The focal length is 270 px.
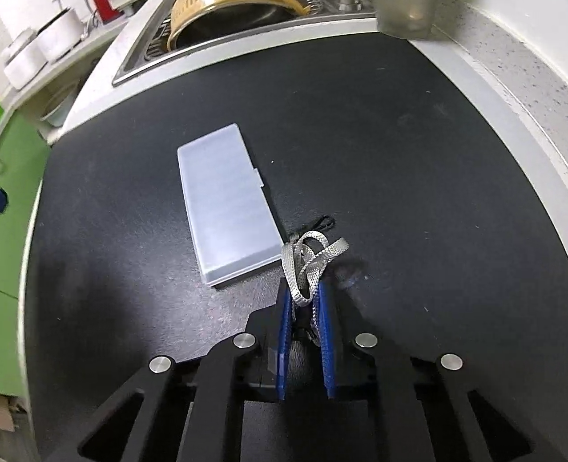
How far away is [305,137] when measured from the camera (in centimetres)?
18.0

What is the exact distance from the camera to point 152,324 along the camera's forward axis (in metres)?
0.140

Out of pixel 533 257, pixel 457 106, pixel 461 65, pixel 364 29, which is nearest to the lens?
pixel 533 257

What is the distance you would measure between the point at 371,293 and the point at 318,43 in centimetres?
25.6

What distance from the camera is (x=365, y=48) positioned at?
0.226 meters

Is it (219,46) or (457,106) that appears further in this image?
(219,46)

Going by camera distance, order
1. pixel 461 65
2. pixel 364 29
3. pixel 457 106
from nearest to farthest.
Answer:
pixel 457 106 → pixel 461 65 → pixel 364 29

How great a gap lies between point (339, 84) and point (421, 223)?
5.40 inches

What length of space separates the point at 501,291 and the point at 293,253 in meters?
0.122

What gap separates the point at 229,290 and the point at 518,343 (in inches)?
6.69

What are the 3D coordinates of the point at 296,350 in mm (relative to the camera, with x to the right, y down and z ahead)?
(5, 59, 125)

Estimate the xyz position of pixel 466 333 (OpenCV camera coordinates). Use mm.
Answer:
(95, 55, 112)

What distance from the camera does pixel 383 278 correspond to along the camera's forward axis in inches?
5.25

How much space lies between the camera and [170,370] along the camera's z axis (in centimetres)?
6.6

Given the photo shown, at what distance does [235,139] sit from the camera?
0.572 ft

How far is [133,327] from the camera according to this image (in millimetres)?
141

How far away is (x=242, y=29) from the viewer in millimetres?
276

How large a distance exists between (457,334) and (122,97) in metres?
0.388

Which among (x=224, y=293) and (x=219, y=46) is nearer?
(x=224, y=293)

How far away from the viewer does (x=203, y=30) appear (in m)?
0.280

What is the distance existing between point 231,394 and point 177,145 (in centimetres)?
19.0

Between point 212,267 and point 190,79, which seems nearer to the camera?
point 212,267

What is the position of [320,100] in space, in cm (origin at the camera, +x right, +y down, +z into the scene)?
(2.7, -10.3, 19.5)
